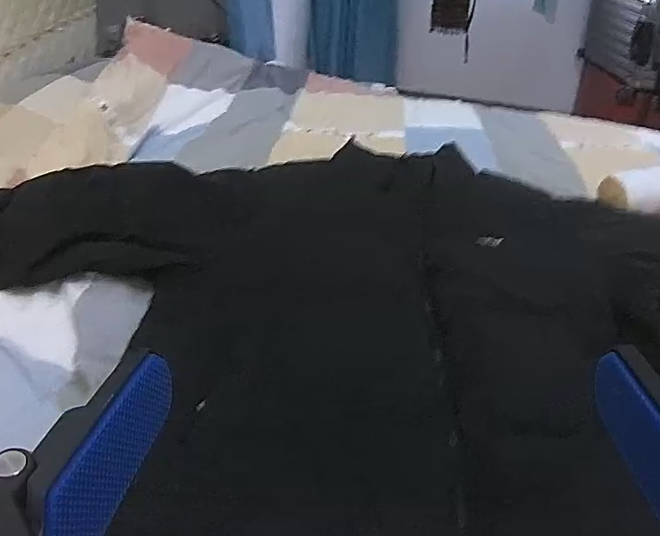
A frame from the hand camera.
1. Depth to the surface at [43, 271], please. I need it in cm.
55.9cm
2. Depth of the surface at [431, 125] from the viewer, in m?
0.994m
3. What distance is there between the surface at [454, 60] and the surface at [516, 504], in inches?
94.5in
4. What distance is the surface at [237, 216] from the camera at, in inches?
26.0in
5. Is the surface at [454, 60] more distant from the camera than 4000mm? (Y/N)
N
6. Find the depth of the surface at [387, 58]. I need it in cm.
231.4cm
